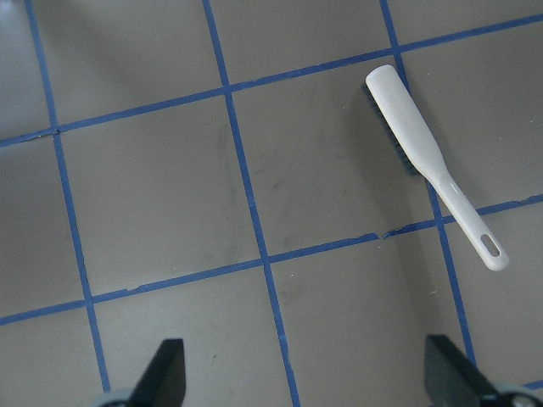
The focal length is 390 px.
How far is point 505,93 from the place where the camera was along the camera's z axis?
52.0cm

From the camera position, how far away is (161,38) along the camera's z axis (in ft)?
1.750

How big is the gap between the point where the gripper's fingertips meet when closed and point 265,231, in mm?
366

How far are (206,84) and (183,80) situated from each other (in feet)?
0.103

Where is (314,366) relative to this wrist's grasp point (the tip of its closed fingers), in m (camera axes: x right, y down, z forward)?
(0.043, 0.156, 0.358)

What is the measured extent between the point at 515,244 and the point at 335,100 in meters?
0.303

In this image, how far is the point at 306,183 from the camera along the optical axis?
0.525 m

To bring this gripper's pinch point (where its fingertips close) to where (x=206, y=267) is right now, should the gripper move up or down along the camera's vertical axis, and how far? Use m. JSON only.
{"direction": "down", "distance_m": 0.026}

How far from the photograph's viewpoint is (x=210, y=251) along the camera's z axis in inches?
20.69

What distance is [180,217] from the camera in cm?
52.8

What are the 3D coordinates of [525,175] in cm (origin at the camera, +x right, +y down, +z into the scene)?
(33.3, -3.9, 51.8)

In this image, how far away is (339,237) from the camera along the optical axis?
522 mm

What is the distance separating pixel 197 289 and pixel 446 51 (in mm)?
459

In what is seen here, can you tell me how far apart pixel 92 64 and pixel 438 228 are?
51.5 centimetres

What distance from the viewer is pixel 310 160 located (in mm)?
525

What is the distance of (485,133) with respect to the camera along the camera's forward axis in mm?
520

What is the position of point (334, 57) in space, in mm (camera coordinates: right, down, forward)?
(83, -198, 526)

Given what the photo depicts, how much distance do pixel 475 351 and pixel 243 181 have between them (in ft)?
1.238

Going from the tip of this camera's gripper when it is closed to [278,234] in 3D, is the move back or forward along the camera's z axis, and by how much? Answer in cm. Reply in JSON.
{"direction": "forward", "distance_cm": 36.4}

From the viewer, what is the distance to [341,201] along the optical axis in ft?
1.717

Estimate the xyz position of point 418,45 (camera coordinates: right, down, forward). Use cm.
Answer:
(19.5, -21.3, 52.4)

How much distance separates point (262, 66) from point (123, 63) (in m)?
0.189
